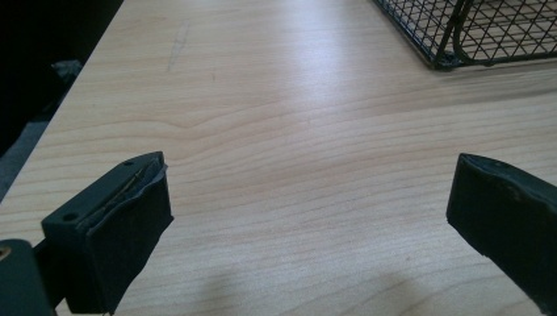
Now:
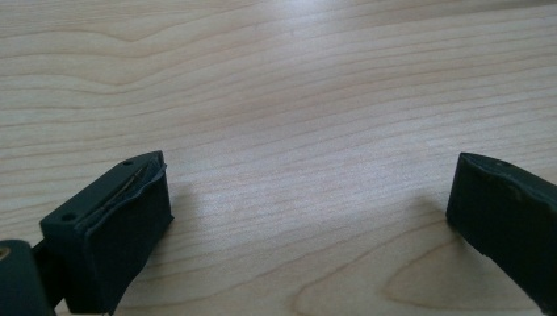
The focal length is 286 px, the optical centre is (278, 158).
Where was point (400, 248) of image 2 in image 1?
[401, 294]
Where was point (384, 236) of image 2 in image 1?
[387, 283]
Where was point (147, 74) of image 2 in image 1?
[197, 152]
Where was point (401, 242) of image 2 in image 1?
[402, 289]
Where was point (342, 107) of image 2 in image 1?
[349, 177]
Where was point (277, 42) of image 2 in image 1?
[297, 128]
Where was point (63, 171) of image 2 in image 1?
hidden
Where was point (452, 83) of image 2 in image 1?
[439, 159]
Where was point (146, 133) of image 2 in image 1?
[194, 196]
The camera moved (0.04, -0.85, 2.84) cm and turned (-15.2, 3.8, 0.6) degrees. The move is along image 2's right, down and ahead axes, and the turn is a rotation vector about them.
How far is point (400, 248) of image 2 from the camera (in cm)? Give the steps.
Match in image 1: (401, 294)
Lens distortion: small
With the camera's turn undone = (401, 294) rotated by (15.2, -3.8, -0.6) degrees = (371, 206)
Shift in y = 206 − 248 = -42 px
Pixels from centre = 206 − 158 = 48 px
Depth = (focal length × move down − pixels from centre × move ahead) ÷ shift = (286 × (-0.85) − 48 × 2.84) ÷ (-42) = (-243.1 − 136.32) ÷ (-42) = -379.42 ÷ (-42) = 9.0 cm
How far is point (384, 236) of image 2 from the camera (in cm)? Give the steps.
Match in image 1: (387, 283)
Lens distortion: small
With the camera's turn undone = (387, 283) rotated by (15.2, -3.8, -0.6) degrees = (360, 198)
Shift in y = 198 − 236 = -38 px
Pixels from centre = 198 − 158 = 40 px
Depth = (focal length × move down − pixels from centre × move ahead) ÷ shift = (286 × (-0.85) − 40 × 2.84) ÷ (-38) = (-243.1 − 113.6) ÷ (-38) = -356.7 ÷ (-38) = 9.4 cm
